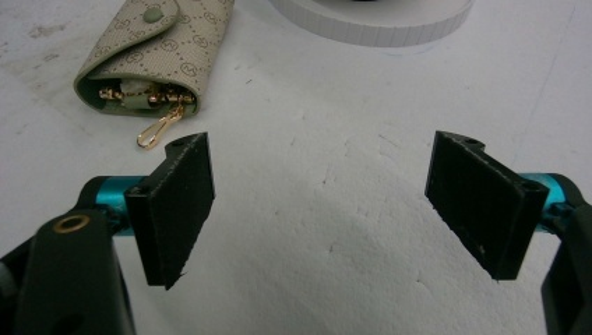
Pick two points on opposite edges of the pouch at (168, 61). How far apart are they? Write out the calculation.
True size ≈ 6.0 cm
Endpoints: (111, 25), (205, 84)
Apparent size = √((205 - 111)² + (84 - 25)²) = 111 px
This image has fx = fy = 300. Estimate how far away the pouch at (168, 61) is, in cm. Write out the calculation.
Depth = focal length × true size / apparent size = 300 × 6.0 / 111 = 16.2 cm
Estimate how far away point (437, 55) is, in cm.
20.4
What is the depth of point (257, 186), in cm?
14.3
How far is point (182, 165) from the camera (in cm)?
8.6
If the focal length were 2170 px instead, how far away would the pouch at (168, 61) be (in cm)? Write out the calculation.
Depth = focal length × true size / apparent size = 2170 × 6.0 / 111 = 117.3 cm
